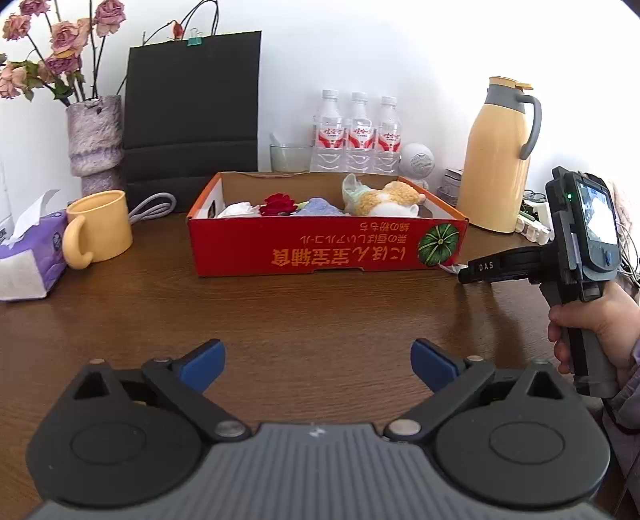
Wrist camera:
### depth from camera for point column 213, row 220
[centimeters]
28.7 cm.

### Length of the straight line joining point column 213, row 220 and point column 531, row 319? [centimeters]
37.5 cm.

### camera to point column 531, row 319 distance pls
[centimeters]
28.5 cm.

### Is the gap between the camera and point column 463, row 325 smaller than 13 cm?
No.

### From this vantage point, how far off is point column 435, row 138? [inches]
25.3 in.

